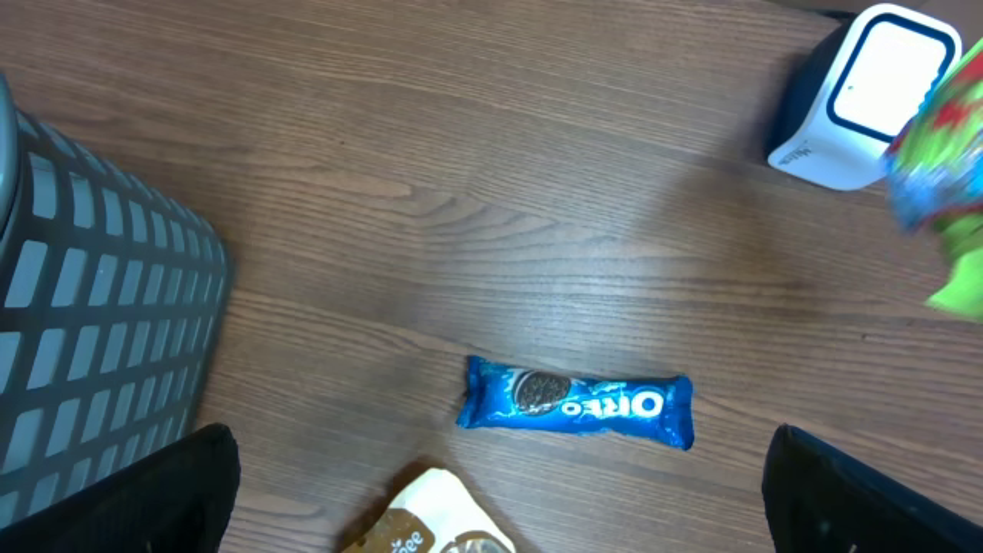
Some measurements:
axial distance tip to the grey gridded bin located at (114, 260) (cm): 15
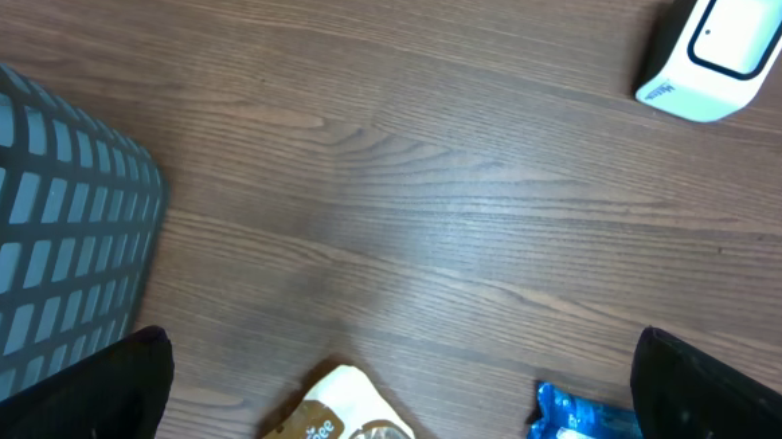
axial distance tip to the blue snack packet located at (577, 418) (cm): 21
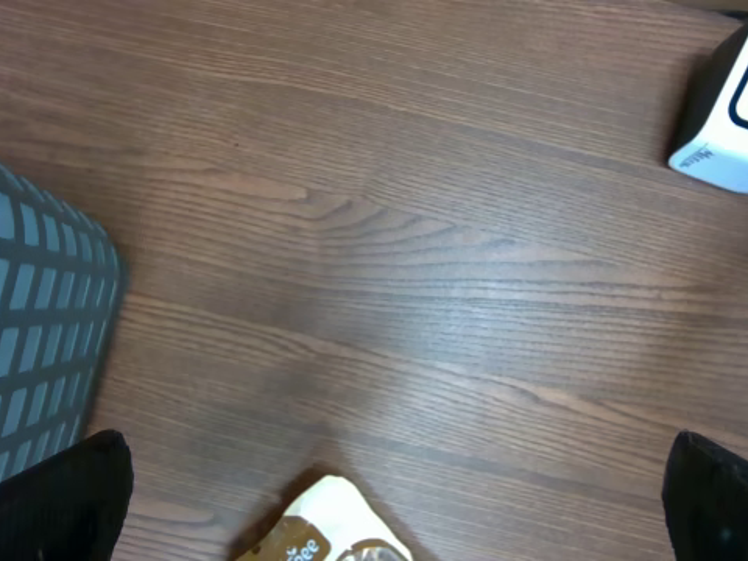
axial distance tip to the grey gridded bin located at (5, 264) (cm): 15
